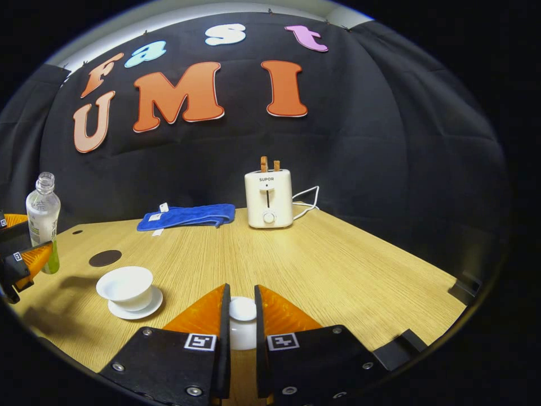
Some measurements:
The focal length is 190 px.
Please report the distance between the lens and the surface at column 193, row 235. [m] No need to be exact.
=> Approximately 0.48 m.
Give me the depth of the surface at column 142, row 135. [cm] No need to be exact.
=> Approximately 56 cm.
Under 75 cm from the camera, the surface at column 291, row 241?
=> Yes.
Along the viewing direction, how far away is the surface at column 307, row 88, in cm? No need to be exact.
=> Approximately 61 cm.
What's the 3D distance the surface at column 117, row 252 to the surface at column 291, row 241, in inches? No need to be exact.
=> Approximately 18 in.
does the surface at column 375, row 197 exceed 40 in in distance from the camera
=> No.
